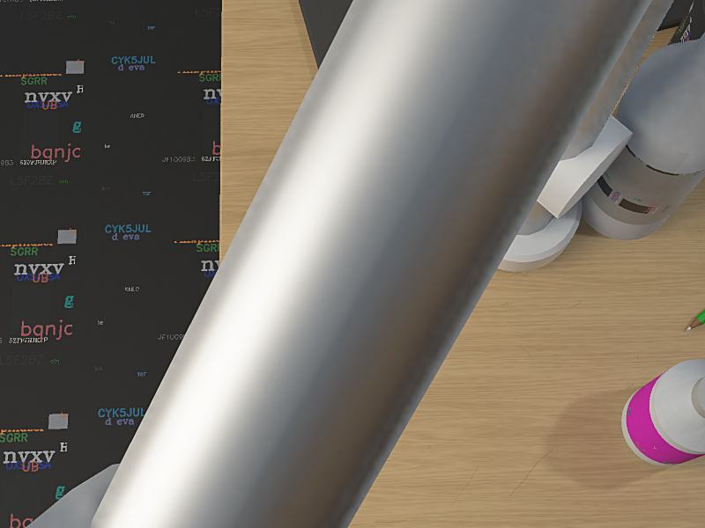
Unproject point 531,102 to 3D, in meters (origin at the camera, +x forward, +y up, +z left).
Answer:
(0.219, 0.031, -0.034)

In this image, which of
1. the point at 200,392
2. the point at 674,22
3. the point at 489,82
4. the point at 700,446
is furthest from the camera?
the point at 674,22

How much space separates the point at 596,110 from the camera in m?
0.626

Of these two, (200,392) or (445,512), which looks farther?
(445,512)

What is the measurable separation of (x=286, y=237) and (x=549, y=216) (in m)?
0.607

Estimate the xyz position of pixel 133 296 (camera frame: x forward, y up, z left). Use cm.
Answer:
(156.2, -4.4, 30.0)

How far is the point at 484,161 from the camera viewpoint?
0.221 metres

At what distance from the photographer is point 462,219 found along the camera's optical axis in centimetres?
22.5

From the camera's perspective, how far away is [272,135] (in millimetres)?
908

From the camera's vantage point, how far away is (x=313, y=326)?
23.1 centimetres

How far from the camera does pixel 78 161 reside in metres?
1.615

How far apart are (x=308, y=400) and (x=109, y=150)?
1437 millimetres

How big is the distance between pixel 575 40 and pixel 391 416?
87 mm

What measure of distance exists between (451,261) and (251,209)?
4.5 cm

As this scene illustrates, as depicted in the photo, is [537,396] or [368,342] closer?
[368,342]

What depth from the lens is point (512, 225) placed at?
0.779 ft

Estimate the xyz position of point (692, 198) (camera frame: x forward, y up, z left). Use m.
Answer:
(0.895, 0.051, -0.266)

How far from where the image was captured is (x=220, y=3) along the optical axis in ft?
5.519

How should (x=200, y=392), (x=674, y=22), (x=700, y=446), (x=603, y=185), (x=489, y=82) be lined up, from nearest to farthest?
(x=489, y=82) < (x=200, y=392) < (x=700, y=446) < (x=603, y=185) < (x=674, y=22)

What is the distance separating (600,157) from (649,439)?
21.6cm

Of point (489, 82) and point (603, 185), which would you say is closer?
point (489, 82)

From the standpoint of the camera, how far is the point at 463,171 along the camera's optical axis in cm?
22.1

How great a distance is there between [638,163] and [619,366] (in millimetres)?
181
